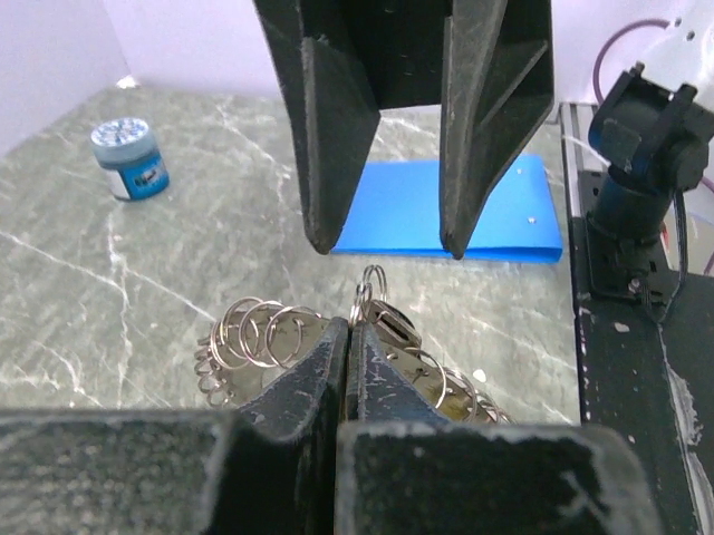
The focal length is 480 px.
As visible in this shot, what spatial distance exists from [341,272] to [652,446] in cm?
27.8

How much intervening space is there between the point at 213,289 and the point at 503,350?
0.26 metres

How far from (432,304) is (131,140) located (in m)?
0.36

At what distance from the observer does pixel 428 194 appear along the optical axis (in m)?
0.52

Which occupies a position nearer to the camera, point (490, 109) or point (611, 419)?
point (490, 109)

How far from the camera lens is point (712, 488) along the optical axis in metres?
0.29

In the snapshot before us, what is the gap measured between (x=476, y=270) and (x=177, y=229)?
0.31 metres

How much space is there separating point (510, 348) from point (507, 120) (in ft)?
0.82

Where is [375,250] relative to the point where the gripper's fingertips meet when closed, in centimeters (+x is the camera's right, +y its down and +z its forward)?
(1.9, -3.5, 31.8)

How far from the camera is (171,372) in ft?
1.24

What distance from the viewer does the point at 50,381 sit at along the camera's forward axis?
379 mm

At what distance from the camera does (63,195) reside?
56.7 centimetres

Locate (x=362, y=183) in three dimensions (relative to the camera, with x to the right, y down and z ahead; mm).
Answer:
(6, -96, 549)

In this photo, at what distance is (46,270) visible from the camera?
0.47 meters

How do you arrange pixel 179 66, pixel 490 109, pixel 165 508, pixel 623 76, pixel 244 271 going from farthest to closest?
pixel 179 66 → pixel 244 271 → pixel 623 76 → pixel 490 109 → pixel 165 508

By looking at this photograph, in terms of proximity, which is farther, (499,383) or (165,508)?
(499,383)

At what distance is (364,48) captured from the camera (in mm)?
184

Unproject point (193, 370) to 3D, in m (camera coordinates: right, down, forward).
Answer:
(-0.127, 0.081, 0.379)

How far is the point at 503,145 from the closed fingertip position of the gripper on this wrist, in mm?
81

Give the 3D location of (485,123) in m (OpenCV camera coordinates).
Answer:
(0.040, -0.044, 0.147)

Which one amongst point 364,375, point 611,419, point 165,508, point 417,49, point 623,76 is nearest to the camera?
point 165,508

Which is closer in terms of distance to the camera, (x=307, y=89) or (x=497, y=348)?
(x=307, y=89)

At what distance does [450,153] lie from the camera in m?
0.14

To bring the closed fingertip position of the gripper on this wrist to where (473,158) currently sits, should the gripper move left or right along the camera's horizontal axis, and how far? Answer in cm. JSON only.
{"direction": "right", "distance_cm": 3.5}

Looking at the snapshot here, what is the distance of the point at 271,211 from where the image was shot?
526 millimetres

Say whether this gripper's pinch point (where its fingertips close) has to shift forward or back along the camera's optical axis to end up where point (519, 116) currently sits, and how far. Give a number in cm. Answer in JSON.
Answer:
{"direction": "forward", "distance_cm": 2.0}

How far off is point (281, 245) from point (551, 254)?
25.9cm
